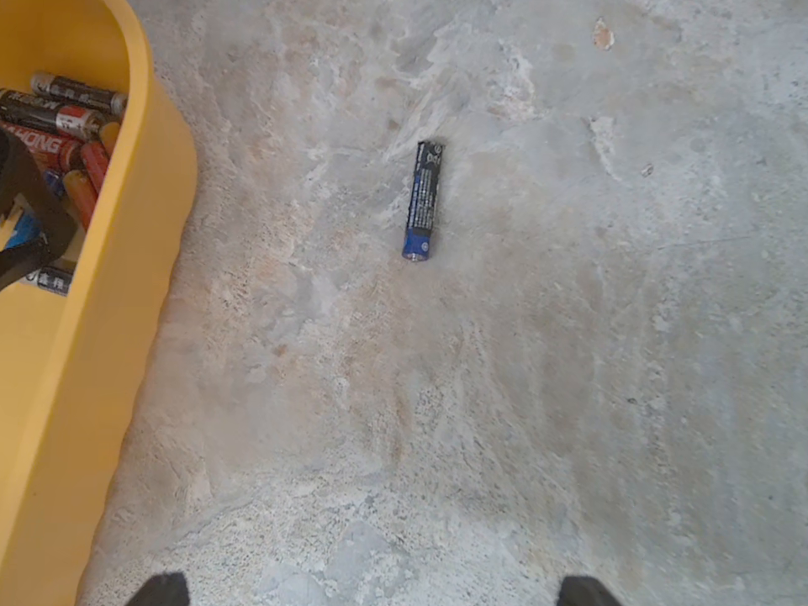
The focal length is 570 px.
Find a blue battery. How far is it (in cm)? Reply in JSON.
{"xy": [425, 178], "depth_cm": 21.3}
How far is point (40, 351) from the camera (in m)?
0.229
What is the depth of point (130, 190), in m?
0.171
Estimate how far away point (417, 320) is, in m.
0.211
